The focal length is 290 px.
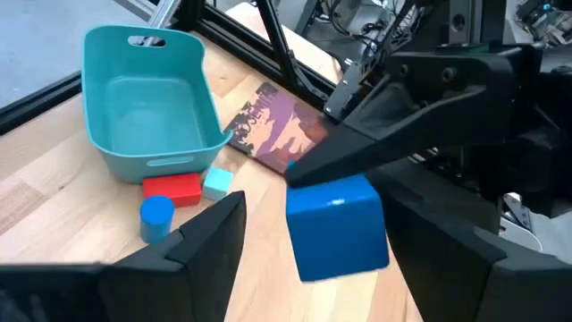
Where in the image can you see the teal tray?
(108, 54)

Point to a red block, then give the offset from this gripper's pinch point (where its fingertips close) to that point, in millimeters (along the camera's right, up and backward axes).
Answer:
(172, 187), offset (-137, -14, -214)

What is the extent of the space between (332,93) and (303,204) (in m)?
0.49

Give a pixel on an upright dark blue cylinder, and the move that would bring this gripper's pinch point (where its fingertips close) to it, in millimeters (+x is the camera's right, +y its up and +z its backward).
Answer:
(156,215), offset (-136, -37, -173)

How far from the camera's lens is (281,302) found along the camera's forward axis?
1.057 feet

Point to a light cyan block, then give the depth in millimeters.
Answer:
(216, 182), 345 millimeters

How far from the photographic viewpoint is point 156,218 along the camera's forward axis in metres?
0.28

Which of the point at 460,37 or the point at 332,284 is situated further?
the point at 332,284

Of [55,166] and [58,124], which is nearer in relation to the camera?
[55,166]

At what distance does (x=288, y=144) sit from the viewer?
452 millimetres

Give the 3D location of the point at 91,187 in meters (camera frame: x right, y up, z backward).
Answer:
(-0.216, -0.032, -0.319)

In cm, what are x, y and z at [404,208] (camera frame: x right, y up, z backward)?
(3.7, -1.6, -8.9)

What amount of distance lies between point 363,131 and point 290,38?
22.73 inches

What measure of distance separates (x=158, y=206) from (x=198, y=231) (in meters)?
0.24

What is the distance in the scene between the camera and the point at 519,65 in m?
0.11

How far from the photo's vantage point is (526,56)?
0.352ft

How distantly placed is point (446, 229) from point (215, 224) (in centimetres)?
6.1

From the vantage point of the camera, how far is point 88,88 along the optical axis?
30.9 cm

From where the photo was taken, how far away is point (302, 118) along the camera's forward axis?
495mm

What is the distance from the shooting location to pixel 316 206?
0.299 ft

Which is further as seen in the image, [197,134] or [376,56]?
[376,56]

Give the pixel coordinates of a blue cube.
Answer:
(339,227)
